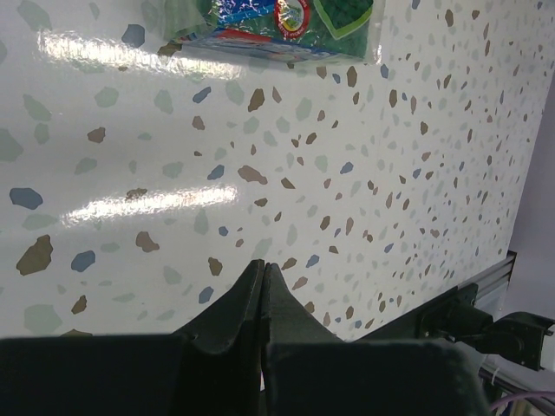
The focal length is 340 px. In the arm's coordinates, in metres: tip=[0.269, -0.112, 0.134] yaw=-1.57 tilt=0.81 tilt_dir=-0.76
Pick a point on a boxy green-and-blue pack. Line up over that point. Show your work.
Boxy green-and-blue pack: pixel (288, 30)
Going straight down, the gripper lands at: (169, 204)
Gap right in the image: about 0.055 m
Gap up in the image: about 0.110 m
Image right, in the arm's axes = (cos(yaw), sin(yaw)) = (cos(-1.57), sin(-1.57)) = (0.001, -1.000)
Image up, in the arm's axes = (-sin(yaw), cos(yaw)) = (1.000, 0.001)
Move = gap right * image right + gap up * image up = 0.055 * (0.001, -1.000) + 0.110 * (1.000, 0.001) = (0.110, -0.055) m
New position = tip + move = (0.269, -0.112) + (0.110, -0.055) = (0.379, -0.167) m
Length of the move = sqrt(0.110^2 + (-0.055)^2) = 0.123 m
Lined up before moving (within 0.02 m)? 0.123 >= 0.02, so no
